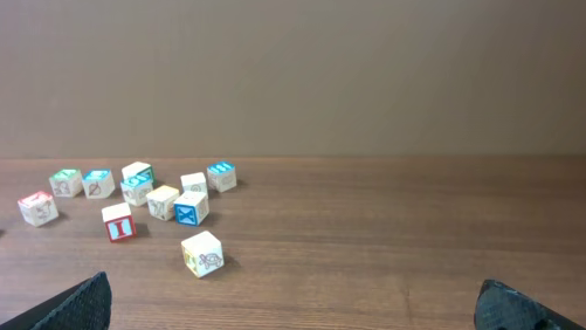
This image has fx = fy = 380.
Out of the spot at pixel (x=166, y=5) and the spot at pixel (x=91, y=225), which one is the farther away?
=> The spot at pixel (x=166, y=5) is deeper.
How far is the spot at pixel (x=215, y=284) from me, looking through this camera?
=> Looks like 36.9 cm.
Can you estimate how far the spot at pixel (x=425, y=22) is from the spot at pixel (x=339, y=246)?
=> That's roughly 35.2 cm.
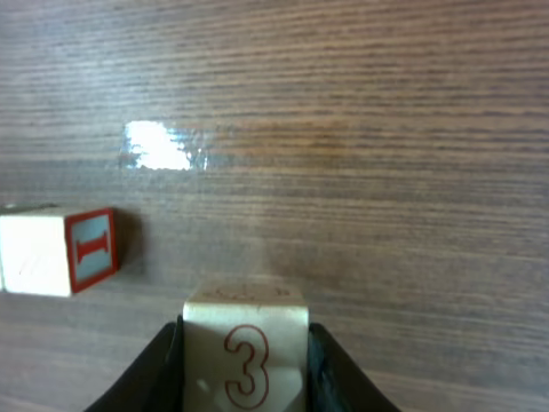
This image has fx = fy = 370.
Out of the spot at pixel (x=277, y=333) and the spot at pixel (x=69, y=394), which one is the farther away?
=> The spot at pixel (x=69, y=394) is deeper.
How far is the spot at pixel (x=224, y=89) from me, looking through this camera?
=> Looks like 13.7 cm.
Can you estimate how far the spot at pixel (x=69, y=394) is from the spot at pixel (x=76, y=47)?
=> That's roughly 15.8 cm.
